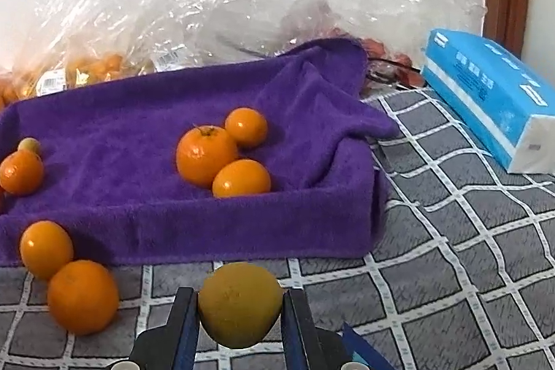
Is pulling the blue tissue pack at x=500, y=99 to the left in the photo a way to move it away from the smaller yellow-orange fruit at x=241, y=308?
no
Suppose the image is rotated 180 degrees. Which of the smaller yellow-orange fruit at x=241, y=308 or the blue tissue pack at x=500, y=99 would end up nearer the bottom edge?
the blue tissue pack
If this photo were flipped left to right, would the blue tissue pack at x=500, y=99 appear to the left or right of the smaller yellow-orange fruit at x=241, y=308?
left
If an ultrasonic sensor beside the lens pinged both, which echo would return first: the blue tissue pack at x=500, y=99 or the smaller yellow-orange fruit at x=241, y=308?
the smaller yellow-orange fruit
